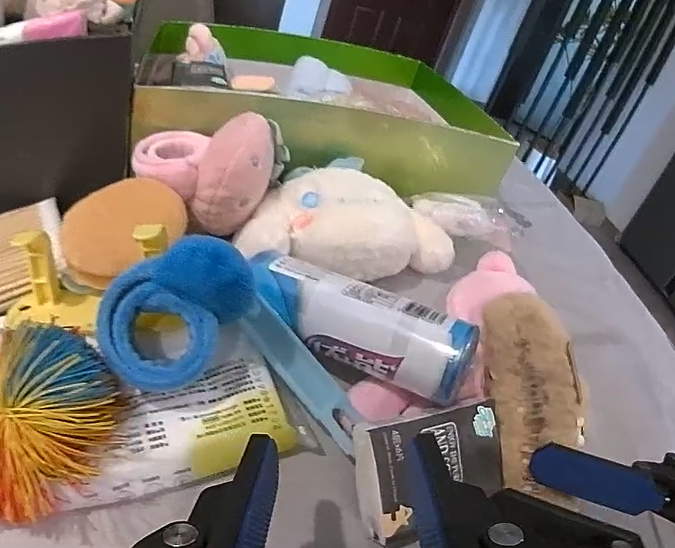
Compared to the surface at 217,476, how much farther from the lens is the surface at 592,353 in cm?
12.1 centimeters
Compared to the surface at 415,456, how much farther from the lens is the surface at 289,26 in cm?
241.0 centimeters
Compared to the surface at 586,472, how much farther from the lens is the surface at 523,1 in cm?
250.2 centimeters
